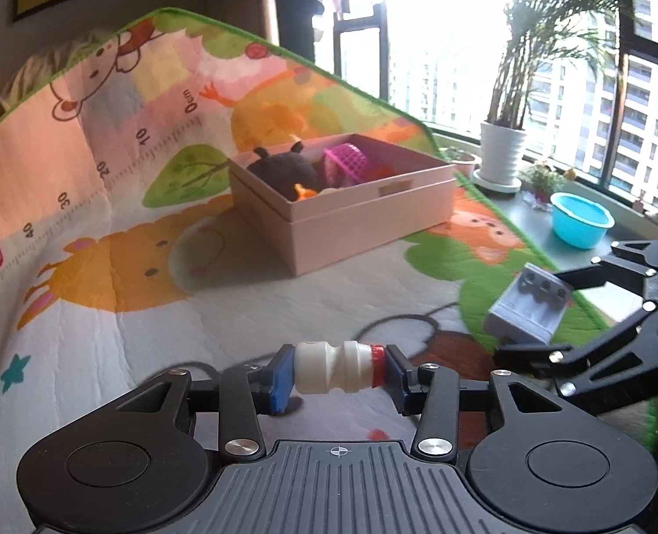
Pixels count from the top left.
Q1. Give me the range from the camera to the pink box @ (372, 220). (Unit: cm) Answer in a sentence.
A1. The distance from the camera to the pink box @ (372, 220) is 28.8 cm.

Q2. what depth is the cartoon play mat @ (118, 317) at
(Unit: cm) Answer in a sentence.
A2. The z-distance from the camera to the cartoon play mat @ (118, 317) is 23.7 cm.

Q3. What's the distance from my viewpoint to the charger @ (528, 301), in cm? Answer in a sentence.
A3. From the lens, the charger @ (528, 301) is about 19.3 cm away.

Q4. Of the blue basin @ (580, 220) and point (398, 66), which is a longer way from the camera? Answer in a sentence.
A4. Comparing the blue basin @ (580, 220) with point (398, 66), the object at greater depth is point (398, 66).

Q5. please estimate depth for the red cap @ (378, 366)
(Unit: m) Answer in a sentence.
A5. Looking through the camera, the red cap @ (378, 366) is about 0.124 m away.

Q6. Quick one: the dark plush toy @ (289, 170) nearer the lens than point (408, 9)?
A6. Yes

